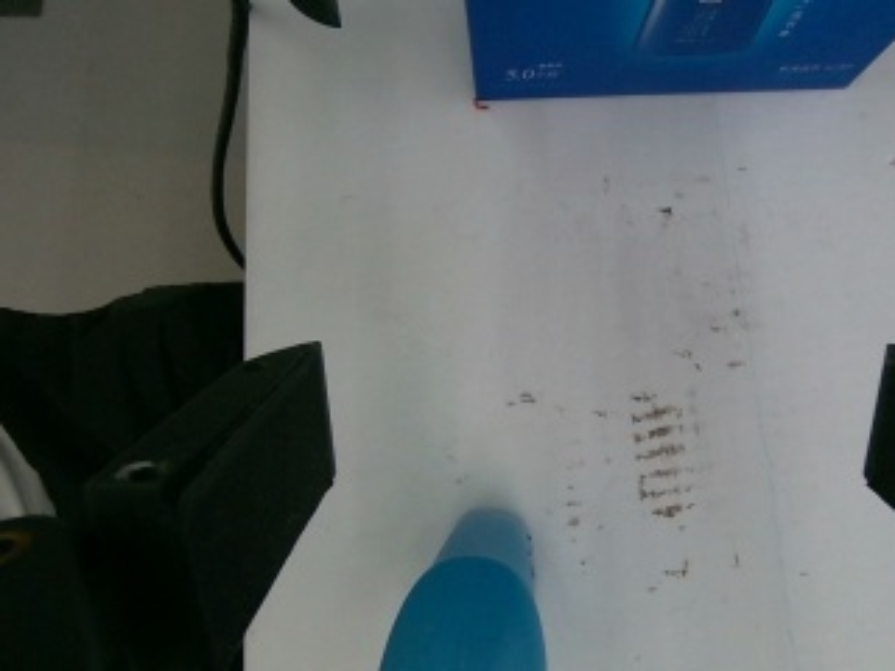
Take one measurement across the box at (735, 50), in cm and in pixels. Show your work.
Real span ≈ 23.9 cm
Edge pixels: (474, 50), (882, 50)
Span in pixels = 882 − 474 = 408 px
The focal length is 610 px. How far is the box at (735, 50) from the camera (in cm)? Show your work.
Depth = focal length × real span ÷ span in pixels = 610 × 23.9 ÷ 408 = 35.7 cm
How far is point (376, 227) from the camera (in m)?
0.37
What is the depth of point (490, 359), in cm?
35.9
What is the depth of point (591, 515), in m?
0.35
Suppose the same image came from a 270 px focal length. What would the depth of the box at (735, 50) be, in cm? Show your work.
Depth = focal length × real span ÷ span in pixels = 270 × 23.9 ÷ 408 = 15.8 cm
